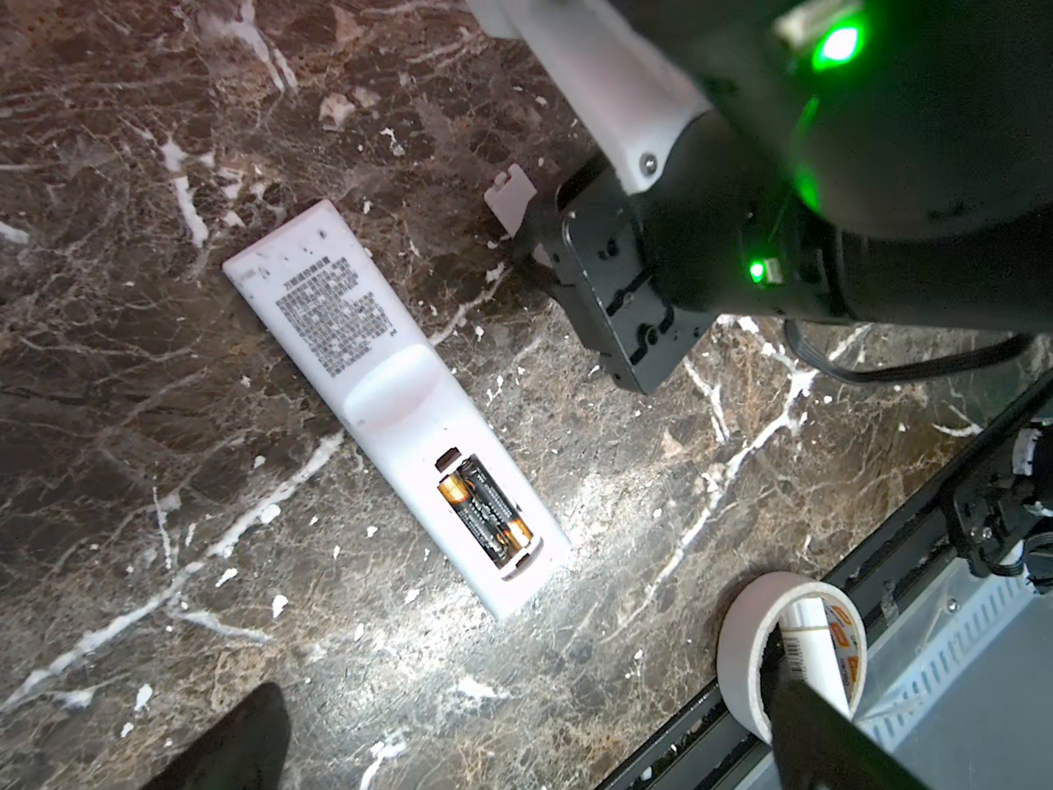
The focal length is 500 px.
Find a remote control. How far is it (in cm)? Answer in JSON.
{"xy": [392, 396], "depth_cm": 20.9}
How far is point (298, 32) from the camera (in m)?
0.213
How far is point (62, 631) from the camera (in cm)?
18.3
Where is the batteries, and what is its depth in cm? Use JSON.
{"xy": [484, 507], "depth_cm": 22.4}
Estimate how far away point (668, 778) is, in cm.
27.6
